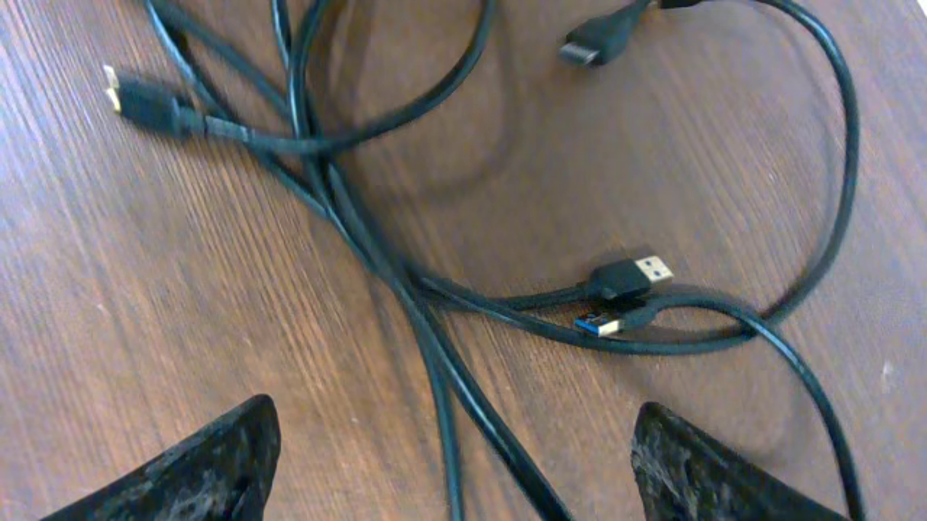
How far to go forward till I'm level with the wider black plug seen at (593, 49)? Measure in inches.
Approx. 6 in.
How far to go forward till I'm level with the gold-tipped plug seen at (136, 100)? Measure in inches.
Approx. 3 in.
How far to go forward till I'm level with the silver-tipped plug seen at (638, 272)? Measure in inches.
Approx. 4 in.
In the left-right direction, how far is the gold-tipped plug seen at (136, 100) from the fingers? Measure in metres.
0.10 m left or so.
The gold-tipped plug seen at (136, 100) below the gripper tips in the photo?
No.
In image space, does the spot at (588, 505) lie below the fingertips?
Yes.
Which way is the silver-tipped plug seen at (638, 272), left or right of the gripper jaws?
Pretty sure it's right.
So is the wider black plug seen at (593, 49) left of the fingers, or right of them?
Right, no doubt.
